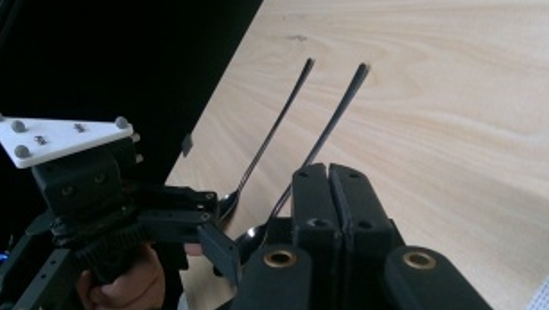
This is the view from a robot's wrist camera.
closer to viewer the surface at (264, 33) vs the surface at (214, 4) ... surface at (264, 33)
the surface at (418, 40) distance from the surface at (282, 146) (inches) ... 5.3
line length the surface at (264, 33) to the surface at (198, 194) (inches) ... 11.1
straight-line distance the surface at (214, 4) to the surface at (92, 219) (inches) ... 36.7
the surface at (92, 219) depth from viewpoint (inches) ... 9.5
